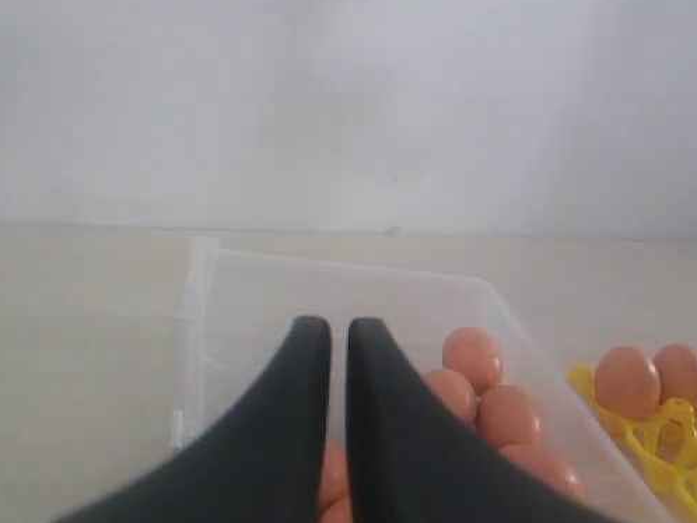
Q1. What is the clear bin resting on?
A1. It rests on a plain, pale beige surface.

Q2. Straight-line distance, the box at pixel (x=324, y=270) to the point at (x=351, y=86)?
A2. 23.9 centimetres

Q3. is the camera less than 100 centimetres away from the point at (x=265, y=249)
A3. Yes

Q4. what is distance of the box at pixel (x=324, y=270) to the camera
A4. 49.7 centimetres

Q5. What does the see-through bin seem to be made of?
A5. Clear plastic

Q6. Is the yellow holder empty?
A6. No, it has reddish-brown egg-shaped objects in it.

